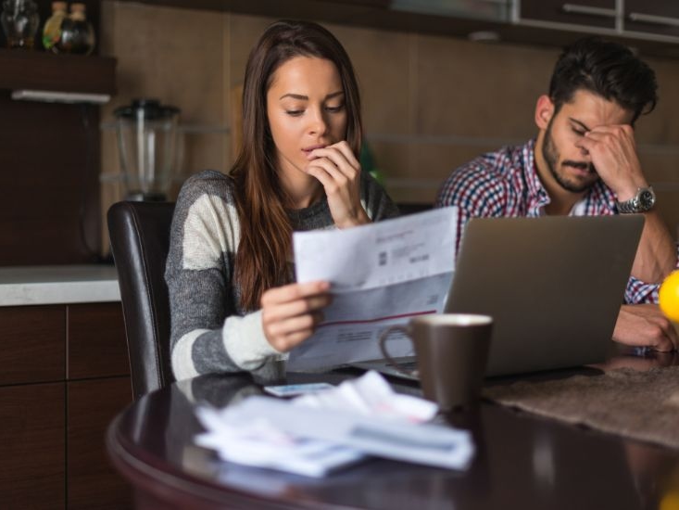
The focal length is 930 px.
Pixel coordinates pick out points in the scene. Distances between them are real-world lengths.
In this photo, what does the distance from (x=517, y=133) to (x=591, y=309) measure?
234cm

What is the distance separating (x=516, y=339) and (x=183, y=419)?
449 mm

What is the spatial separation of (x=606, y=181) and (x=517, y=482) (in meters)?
1.49

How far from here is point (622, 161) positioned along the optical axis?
210cm

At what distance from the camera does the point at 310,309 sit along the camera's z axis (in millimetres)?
992

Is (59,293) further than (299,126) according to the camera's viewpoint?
Yes

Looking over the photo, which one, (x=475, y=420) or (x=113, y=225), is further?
(x=113, y=225)

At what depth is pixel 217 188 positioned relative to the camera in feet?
5.16

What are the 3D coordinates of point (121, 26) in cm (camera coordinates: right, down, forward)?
(-64, -67, 275)

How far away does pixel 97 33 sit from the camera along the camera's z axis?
271 cm

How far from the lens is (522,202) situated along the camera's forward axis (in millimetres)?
2197

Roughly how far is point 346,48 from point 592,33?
2.86ft

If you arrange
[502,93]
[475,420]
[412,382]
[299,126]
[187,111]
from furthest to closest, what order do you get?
[502,93], [187,111], [299,126], [412,382], [475,420]

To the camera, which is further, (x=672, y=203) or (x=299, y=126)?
(x=672, y=203)

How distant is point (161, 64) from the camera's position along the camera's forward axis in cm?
281

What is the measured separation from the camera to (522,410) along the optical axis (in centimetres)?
99

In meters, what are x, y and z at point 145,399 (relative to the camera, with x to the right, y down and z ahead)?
(-0.22, 0.16, 1.05)

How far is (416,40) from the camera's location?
10.7ft

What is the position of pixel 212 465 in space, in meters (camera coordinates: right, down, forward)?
(-0.10, 0.17, 0.75)

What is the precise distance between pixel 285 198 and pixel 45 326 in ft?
2.60

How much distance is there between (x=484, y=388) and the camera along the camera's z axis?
3.58 ft

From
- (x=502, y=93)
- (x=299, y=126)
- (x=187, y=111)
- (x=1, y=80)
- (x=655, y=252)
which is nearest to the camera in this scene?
(x=299, y=126)

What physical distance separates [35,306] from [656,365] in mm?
1421
